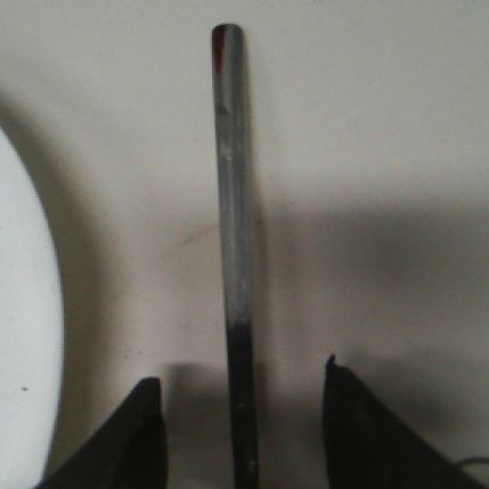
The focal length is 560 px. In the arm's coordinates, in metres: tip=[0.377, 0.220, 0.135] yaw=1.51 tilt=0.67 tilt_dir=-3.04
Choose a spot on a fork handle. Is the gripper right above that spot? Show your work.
Fork handle: pixel (231, 227)
Where the gripper would land: (255, 416)
Gap right in the image ≈ -0.005 m
Gap up in the image ≈ 0.047 m
Image right, in the arm's axes = (cos(yaw), sin(yaw)) = (cos(1.51), sin(1.51)) = (0.061, 0.998)
Image up, in the arm's axes = (-sin(yaw), cos(yaw)) = (-0.998, 0.061)
Move = gap right · image right + gap up · image up = -0.005 · (0.061, 0.998) + 0.047 · (-0.998, 0.061) = (-0.047, -0.002) m
New position = tip + move = (0.377, 0.220) + (-0.047, -0.002) = (0.330, 0.218) m
Distance to move = √((-0.047)² + (-0.002)²) = 0.047 m
Lined up (within 0.02 m)? 0.047 ≥ 0.02, so no
